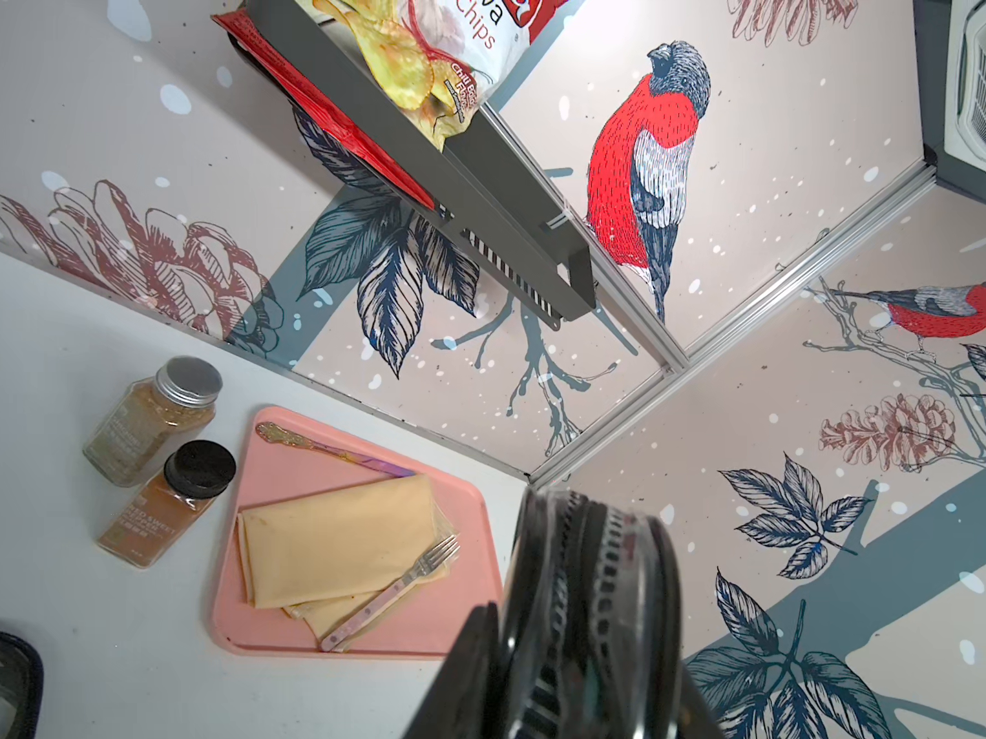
(1) Does the yellow cloth at (x=330, y=544) fit in 0.2 meters of space side to side?
Solution: Yes
(2) Tell me the distance from the viewpoint to the pink tray. Use a full sentence.
Solution: From the viewpoint of this photo, the pink tray is 0.501 meters away.
(3) Let me check the distance from the pink tray at (x=283, y=472) to the yellow cloth at (x=330, y=544). Use a full sentence.
Solution: The vector from the pink tray at (x=283, y=472) to the yellow cloth at (x=330, y=544) has a length of 0.097 meters.
